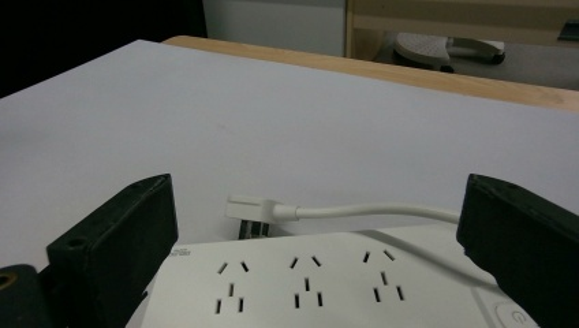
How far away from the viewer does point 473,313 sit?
0.489ft

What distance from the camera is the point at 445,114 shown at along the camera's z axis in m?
0.320

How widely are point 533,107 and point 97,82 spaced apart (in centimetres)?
58.8

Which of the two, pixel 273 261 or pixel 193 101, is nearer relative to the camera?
pixel 273 261

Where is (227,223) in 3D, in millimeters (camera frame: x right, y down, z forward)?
(-49, 47, 235)

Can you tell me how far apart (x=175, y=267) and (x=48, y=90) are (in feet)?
1.461

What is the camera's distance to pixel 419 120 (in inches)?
12.43

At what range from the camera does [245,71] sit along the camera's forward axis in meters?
0.446

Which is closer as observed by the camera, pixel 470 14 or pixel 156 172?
pixel 156 172

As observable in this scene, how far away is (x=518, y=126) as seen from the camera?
295 millimetres

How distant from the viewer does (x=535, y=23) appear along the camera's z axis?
1.079m

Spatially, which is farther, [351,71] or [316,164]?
[351,71]

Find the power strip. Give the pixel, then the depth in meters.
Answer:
(307, 280), 0.170 meters

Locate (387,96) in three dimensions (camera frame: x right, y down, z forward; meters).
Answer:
(0.119, -0.081, 0.358)

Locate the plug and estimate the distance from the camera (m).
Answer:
(249, 208), 0.201 m

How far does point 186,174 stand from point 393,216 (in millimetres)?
189

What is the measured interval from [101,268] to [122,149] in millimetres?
301

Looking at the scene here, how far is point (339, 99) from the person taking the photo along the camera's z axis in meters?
0.364

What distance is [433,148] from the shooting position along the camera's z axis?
0.280 m
